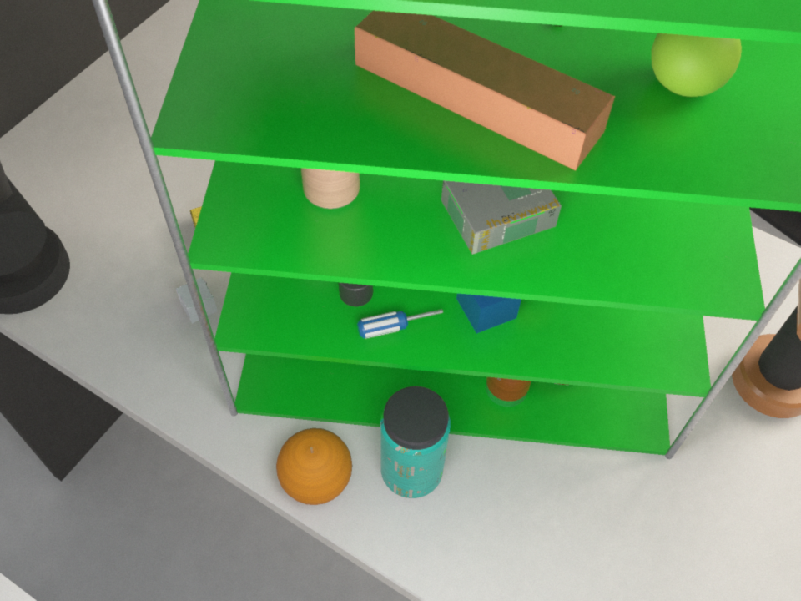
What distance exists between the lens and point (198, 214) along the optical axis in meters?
1.150

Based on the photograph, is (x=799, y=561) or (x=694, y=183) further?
(x=799, y=561)

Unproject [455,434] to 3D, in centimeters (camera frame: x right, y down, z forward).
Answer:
(6.5, 15.7, 101.3)

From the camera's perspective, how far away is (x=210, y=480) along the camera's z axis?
1853 mm

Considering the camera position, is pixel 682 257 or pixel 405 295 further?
pixel 405 295

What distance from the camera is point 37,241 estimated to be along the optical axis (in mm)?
1036

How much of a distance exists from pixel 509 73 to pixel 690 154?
0.150 metres

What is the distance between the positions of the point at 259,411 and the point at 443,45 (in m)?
0.524

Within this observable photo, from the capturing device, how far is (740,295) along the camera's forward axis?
76.1 centimetres

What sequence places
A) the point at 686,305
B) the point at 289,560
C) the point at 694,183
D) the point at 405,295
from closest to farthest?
the point at 694,183 → the point at 686,305 → the point at 405,295 → the point at 289,560

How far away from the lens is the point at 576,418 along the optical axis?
3.341 ft

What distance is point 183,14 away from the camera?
1.415m

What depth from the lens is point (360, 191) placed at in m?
0.818

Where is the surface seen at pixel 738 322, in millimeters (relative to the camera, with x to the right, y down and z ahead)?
(433, 28, 1106)

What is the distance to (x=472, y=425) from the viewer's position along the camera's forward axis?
1011 millimetres

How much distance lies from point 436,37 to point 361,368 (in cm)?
48.8

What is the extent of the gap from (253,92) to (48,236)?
561 mm
